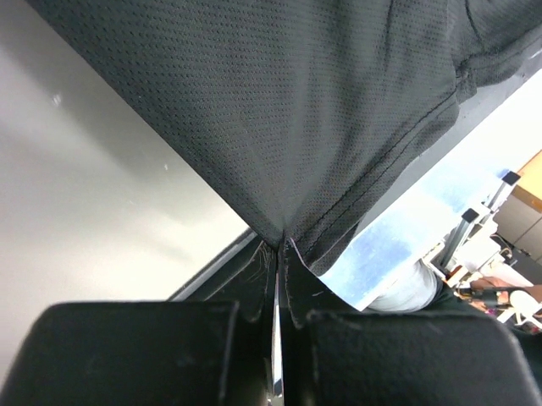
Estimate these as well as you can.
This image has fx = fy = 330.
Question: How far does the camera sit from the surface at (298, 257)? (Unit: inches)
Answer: That's 4.6 inches.

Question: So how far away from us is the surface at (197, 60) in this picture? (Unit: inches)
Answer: Estimated at 4.5 inches.

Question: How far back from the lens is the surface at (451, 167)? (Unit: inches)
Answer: The camera is 16.4 inches from the surface at (451, 167).

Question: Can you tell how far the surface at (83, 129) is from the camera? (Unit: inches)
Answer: The camera is 4.5 inches from the surface at (83, 129).

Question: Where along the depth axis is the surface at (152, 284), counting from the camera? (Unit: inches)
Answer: Maybe 8.0 inches.

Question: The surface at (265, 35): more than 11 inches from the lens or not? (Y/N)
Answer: N

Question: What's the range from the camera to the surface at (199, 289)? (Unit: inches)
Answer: The surface at (199, 289) sits about 9.6 inches away.

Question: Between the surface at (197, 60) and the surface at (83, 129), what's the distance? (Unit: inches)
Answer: Around 1.8 inches, point to point.

